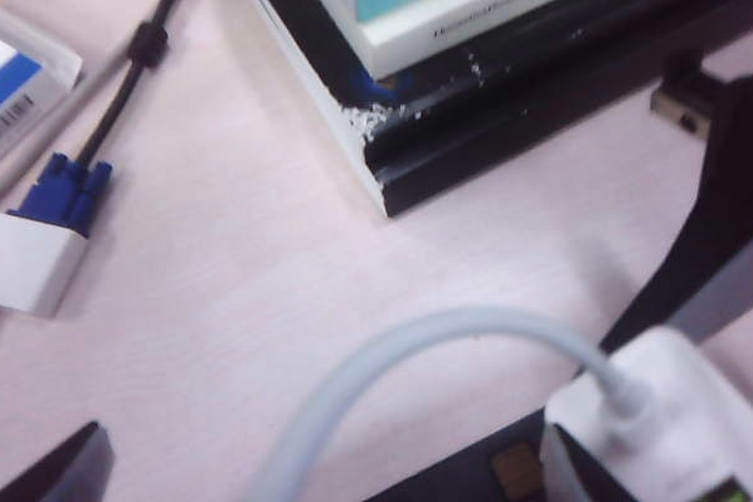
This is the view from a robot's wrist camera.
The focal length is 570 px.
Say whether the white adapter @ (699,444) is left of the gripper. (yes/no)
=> no
